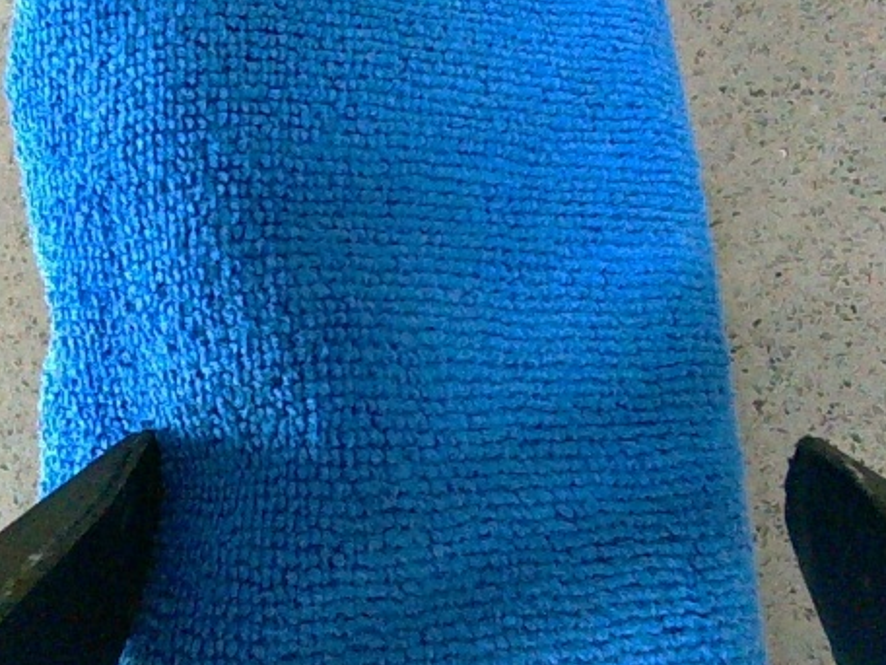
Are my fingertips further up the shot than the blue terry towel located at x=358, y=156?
no
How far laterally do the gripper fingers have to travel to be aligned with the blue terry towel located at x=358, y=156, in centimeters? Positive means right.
-1.3
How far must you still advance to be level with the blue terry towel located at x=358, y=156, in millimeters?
20
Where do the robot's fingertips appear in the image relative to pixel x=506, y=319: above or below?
below
